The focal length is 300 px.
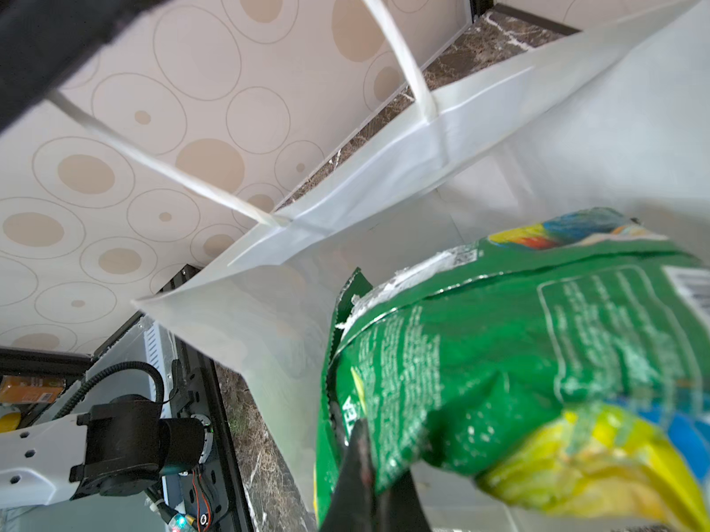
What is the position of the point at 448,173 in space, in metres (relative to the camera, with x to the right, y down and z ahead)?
(0.040, -0.036, 0.122)

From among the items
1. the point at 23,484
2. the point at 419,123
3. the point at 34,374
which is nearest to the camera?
the point at 419,123

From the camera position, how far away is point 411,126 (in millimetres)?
94

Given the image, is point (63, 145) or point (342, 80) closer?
point (63, 145)

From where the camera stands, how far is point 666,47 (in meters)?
0.089

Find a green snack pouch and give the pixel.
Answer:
(526, 350)

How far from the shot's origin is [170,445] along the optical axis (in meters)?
0.380

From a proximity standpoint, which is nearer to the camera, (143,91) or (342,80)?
(143,91)

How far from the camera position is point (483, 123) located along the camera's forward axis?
0.099 metres

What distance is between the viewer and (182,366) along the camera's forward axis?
512 mm

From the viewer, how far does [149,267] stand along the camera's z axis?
0.590 meters

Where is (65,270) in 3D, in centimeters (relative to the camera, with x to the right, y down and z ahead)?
(-47.2, 0.6, 52.3)

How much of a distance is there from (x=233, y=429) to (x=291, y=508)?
0.134 metres

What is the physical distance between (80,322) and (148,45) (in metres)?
0.488

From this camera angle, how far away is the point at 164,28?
38.3 cm

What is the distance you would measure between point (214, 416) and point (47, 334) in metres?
0.393

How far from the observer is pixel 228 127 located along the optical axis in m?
0.489

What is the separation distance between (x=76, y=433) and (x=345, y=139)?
546mm
